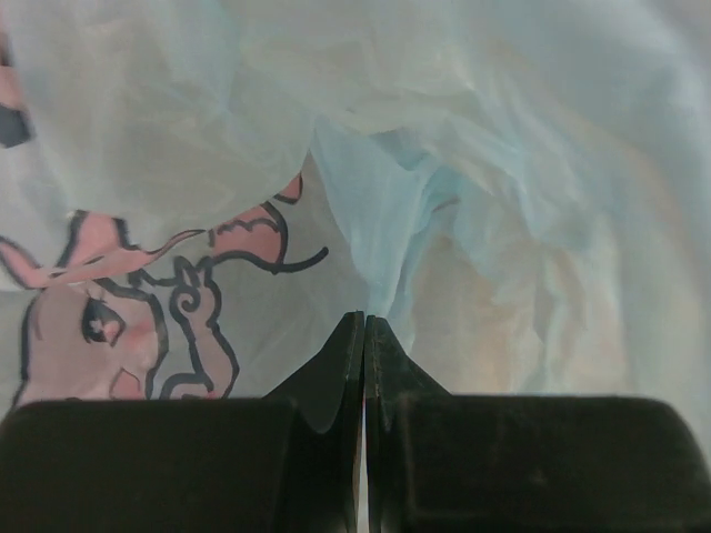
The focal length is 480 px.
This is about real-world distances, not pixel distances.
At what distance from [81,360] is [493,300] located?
0.170 m

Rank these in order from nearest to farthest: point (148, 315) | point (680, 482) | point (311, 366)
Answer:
point (680, 482)
point (311, 366)
point (148, 315)

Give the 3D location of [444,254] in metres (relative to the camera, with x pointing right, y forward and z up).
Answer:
(0.038, 0.201, 0.005)

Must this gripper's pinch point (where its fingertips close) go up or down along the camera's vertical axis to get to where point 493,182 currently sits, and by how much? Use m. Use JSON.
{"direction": "up", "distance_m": 0.053}

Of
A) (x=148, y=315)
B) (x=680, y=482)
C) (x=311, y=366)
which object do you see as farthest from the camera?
(x=148, y=315)

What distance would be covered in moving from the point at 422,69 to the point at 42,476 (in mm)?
193

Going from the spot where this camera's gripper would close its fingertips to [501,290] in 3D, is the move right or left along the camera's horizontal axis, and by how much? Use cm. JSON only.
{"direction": "right", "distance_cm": 6.1}

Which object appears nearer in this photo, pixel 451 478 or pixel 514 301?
pixel 451 478

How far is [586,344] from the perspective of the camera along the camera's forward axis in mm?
209

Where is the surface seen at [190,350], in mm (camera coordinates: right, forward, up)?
(-66, 193, -33)

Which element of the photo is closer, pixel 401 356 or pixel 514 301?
pixel 401 356

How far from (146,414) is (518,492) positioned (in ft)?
0.085

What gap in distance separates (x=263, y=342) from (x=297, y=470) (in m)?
0.161

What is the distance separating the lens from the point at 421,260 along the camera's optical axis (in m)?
0.199

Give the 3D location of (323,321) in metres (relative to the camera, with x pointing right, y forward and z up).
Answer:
(-0.013, 0.197, -0.023)

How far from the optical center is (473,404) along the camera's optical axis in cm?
3.4

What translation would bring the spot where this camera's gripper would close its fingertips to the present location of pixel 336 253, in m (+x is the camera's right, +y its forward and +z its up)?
(-0.009, 0.047, 0.024)

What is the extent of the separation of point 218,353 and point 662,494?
182 millimetres

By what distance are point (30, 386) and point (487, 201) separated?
19.6cm

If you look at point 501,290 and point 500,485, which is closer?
point 500,485

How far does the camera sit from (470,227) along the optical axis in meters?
0.200

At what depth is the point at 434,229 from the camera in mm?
199

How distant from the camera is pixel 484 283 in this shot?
0.665 ft

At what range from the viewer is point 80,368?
193 mm

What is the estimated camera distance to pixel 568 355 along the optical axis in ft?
0.679

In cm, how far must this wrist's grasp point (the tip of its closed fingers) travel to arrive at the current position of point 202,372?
8.0

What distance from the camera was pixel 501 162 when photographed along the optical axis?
19.6 cm
